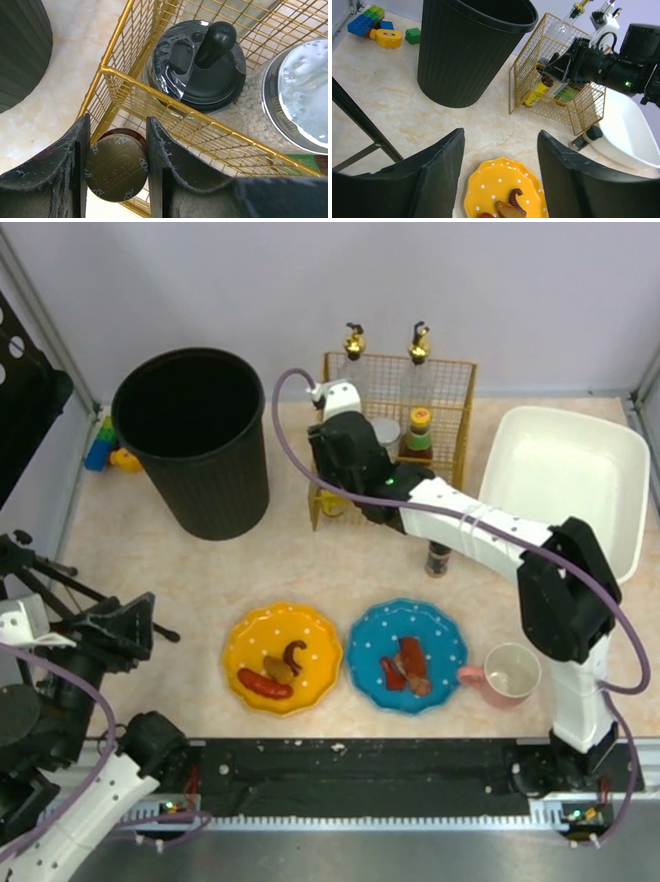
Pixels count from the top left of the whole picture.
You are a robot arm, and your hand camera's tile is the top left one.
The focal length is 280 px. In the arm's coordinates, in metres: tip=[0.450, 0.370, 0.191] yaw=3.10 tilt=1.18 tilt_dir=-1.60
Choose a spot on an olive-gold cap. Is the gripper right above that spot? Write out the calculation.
Olive-gold cap: pixel (117, 166)
Spot straight below the gripper: (127, 148)
Offset right in the picture ~ 0.001 m
Offset up in the picture ~ -0.024 m
Picture right, in the arm's axes = (cos(yaw), sin(yaw)) = (cos(3.10), sin(3.10)) = (-0.999, 0.042)
Picture up, in the arm's axes = (-sin(yaw), cos(yaw)) = (-0.042, -0.999)
Move = offset right * picture right + offset up * picture up = 0.001 * (-0.999, 0.042) + (-0.024) * (-0.042, -0.999) = (0.000, 0.024) m
Goal = tip + move = (0.450, 0.370) + (0.000, 0.024) = (0.450, 0.394) m
Distance to move = sqrt(0.000**2 + 0.024**2) = 0.024 m
Lined up (within 0.02 m)? 0.024 >= 0.02, so no
